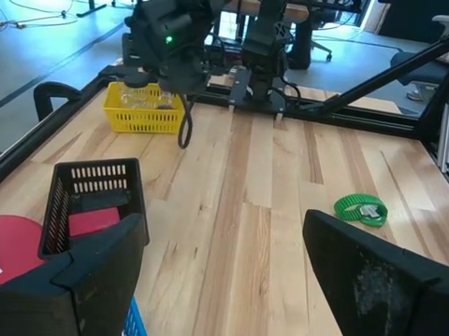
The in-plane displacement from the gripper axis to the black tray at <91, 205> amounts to 161 millimetres left and 132 millimetres down.
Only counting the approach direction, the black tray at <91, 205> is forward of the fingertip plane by 277 millimetres.
